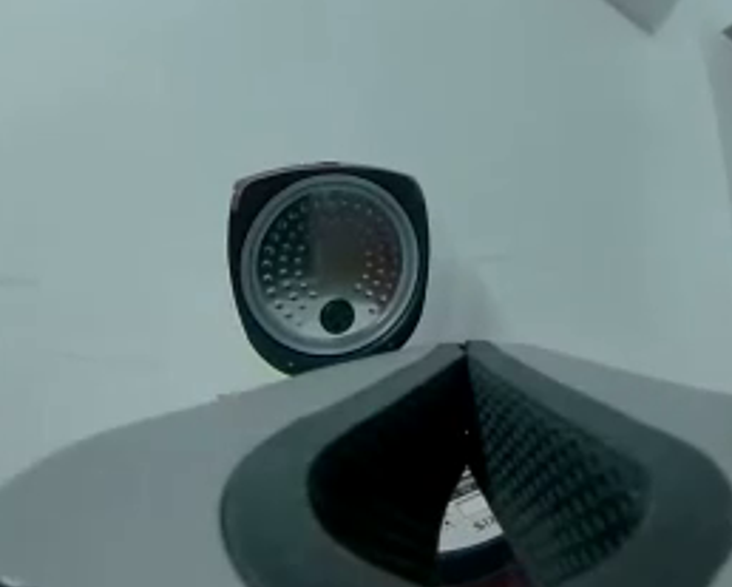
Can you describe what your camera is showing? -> My grey gripper fingers are over a pale surface, with a round, white-labelled item partly visible between them and a dark, rounded-square object with a dimpled circular face just beyond.
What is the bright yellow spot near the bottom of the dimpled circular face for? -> That spot is black, not yellow; its purpose isn't clear.
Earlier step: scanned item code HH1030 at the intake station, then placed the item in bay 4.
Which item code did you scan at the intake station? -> I scanned item code HH1030.
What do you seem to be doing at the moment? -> Handling a round, labelled item
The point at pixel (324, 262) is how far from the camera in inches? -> 22.6
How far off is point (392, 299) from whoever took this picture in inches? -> 24.2
